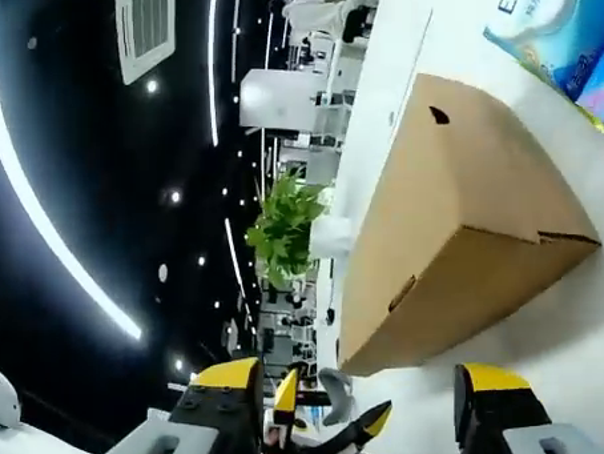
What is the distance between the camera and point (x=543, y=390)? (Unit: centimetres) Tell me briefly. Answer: In this image, the depth of point (x=543, y=390) is roughly 11.1 centimeters.
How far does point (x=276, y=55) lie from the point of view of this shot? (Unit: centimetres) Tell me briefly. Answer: Point (x=276, y=55) lies at roughly 490.8 centimeters from the camera.
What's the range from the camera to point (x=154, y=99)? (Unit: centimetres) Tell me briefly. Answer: In this image, the depth of point (x=154, y=99) is roughly 261.4 centimeters.
